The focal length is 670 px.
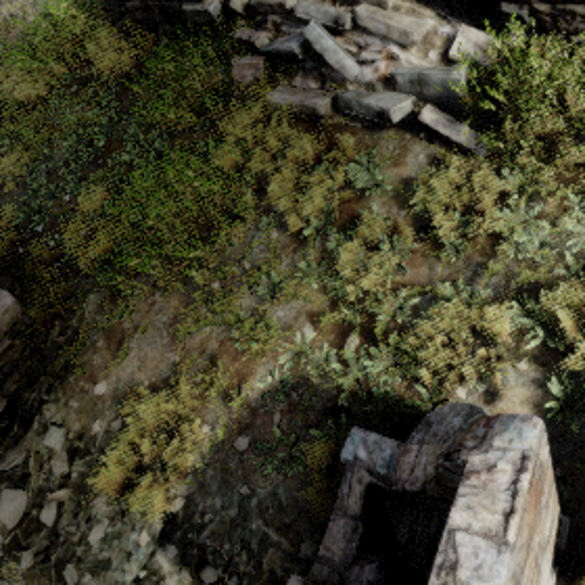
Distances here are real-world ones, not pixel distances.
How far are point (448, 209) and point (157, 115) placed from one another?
329 centimetres

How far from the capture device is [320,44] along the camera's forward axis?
6145mm

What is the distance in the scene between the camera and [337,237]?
5732 mm

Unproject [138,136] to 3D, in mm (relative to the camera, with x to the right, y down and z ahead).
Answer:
(-1700, -1763, 7387)

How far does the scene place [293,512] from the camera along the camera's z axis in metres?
5.09

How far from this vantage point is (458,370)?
16.4 feet

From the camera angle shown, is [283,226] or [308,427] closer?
[308,427]

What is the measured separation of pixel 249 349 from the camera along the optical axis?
18.4 feet

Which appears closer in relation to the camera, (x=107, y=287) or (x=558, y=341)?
(x=558, y=341)

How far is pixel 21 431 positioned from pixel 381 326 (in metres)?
3.25

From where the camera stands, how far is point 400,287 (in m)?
5.29

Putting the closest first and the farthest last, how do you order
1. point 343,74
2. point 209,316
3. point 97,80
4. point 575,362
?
point 575,362, point 209,316, point 343,74, point 97,80

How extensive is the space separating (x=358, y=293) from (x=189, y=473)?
186 centimetres

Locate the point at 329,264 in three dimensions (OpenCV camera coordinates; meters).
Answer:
(0.33, -0.27, 5.75)

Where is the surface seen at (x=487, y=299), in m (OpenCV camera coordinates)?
(1.49, 0.03, 5.07)

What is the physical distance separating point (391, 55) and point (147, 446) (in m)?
3.93

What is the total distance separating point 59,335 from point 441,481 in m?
4.13

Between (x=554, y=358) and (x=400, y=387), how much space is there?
1.12 metres

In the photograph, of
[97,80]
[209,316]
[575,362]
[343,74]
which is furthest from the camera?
[97,80]

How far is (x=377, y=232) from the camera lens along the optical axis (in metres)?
5.60

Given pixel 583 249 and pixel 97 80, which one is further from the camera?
pixel 97 80

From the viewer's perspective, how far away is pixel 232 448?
5444mm

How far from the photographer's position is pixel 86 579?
17.8 feet
